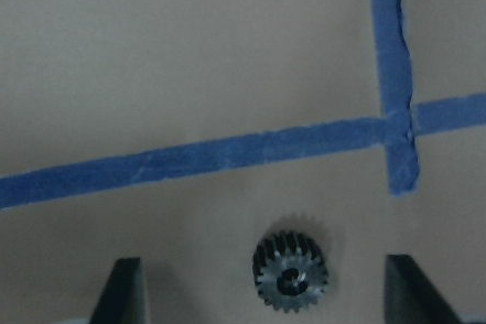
Where does the small black bearing gear seen at (291, 273) sit relative to the end effector, in its frame, along all three axes? Measure in cm. Answer in a sentence.
The fingertips need to go 1 centimeter to the right, 0 centimeters up and 0 centimeters back.
